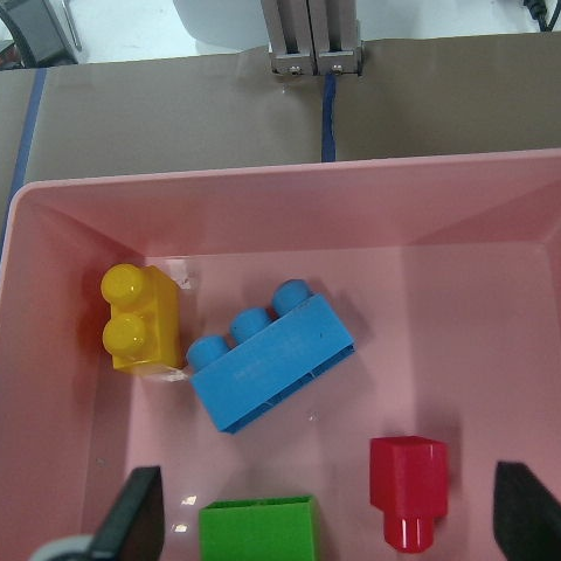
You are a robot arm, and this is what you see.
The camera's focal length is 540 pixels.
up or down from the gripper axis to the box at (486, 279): Up.
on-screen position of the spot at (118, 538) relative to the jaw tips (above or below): Below.
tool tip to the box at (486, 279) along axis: 19.8 cm.
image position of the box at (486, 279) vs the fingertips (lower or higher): Higher.
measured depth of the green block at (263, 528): 30.1 cm.
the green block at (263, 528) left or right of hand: Left.
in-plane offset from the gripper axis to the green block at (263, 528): Left: 2.4 cm, down: 9.5 cm.
